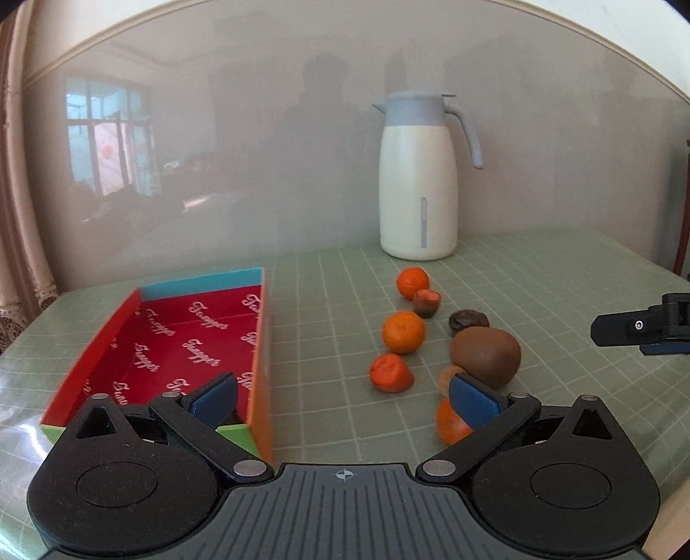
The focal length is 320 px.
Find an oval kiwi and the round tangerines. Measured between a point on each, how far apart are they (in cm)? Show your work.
Oval kiwi: pixel (485, 356), depth: about 22.0 cm
Round tangerines: pixel (403, 332), depth: about 27.3 cm
Gap across the image: about 5.5 cm
Depth gap = 27.3 - 22.0 = 5.3 cm
Distance = sqrt(gap across the image^2 + depth gap^2) = sqrt(5.5^2 + 5.3^2) = 7.6 cm
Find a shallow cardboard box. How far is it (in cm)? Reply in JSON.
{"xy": [181, 340], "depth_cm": 32.6}
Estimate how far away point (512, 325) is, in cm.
31.2
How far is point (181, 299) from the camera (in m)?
0.350
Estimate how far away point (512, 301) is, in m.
0.357
